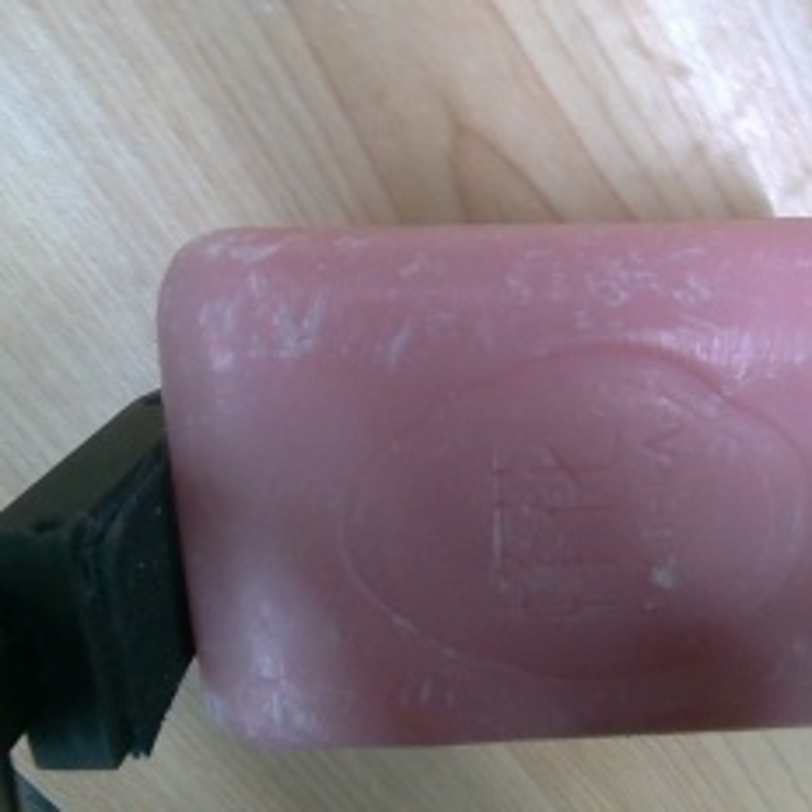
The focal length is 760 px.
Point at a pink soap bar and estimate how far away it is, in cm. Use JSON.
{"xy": [568, 453], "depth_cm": 6.5}
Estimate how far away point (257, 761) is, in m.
0.138
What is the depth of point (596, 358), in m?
0.063
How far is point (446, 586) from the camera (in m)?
0.069
